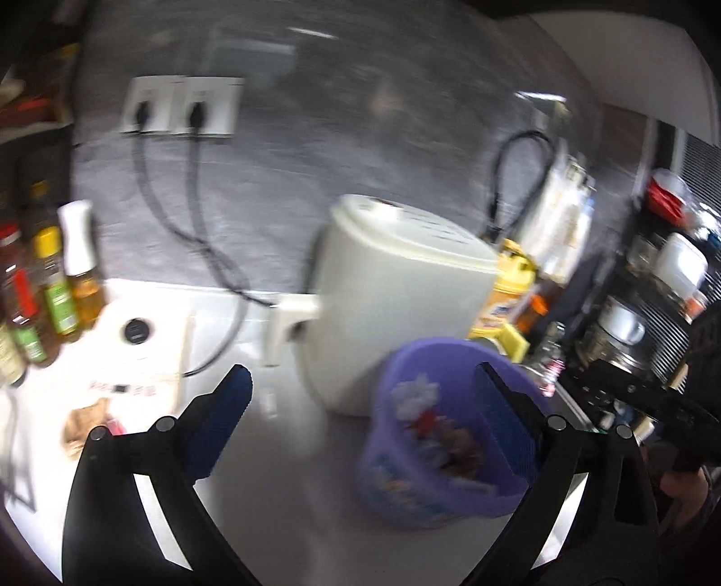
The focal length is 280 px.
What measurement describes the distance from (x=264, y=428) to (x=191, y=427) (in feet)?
0.924

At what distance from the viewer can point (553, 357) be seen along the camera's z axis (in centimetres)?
46.4

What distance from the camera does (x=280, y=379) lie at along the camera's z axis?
0.382 metres

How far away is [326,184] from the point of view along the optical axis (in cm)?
40.3

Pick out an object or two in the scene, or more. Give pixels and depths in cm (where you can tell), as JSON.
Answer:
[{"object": "white scale", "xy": [140, 347], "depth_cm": 29.8}, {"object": "purple trash bin", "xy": [433, 451], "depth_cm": 25.7}, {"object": "cream appliance", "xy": [397, 298], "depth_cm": 26.2}, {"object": "crumpled brown wrapper", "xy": [86, 424]}]

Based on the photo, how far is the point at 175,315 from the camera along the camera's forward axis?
37.7 cm

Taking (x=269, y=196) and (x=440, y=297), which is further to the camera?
(x=269, y=196)

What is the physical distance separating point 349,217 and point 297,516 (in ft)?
1.085

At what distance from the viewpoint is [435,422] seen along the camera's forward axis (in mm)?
269

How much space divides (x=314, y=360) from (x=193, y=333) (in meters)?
0.219

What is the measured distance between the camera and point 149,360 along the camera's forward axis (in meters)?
0.287

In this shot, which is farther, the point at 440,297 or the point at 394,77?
the point at 394,77

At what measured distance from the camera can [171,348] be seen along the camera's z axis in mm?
322

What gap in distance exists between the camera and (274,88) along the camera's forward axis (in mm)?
298

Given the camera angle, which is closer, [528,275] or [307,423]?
[307,423]

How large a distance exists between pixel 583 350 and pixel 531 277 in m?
0.242

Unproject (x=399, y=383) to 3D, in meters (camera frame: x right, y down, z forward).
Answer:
(0.039, 0.092, 0.259)

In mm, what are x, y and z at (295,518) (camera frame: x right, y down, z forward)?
(-67, 242, 212)
